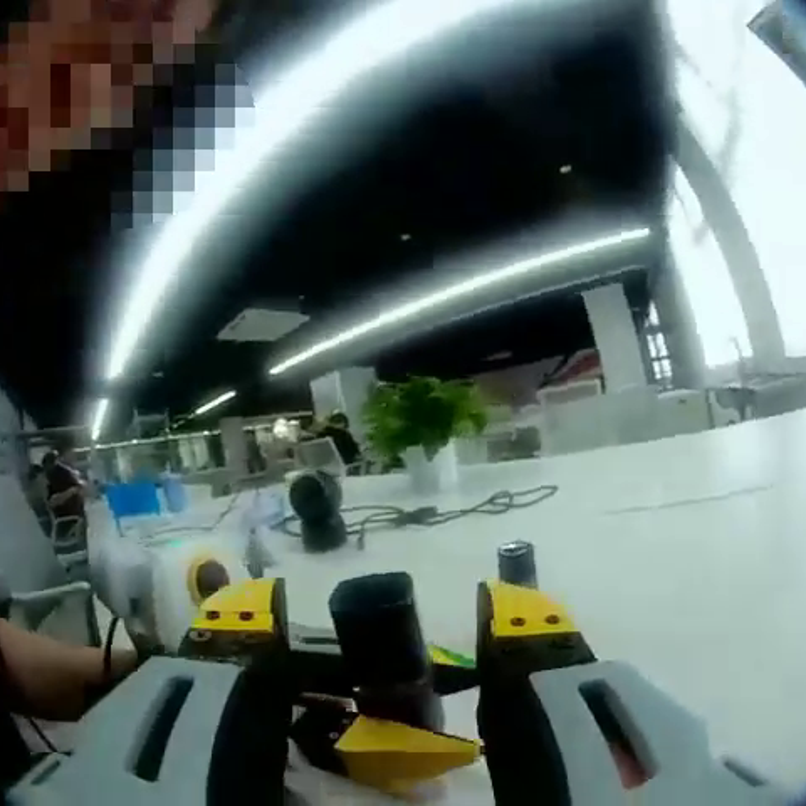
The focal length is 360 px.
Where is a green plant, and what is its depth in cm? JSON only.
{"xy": [425, 412], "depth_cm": 87.3}
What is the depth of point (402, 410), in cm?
88.4
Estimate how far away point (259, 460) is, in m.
5.08
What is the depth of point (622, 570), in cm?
27.8
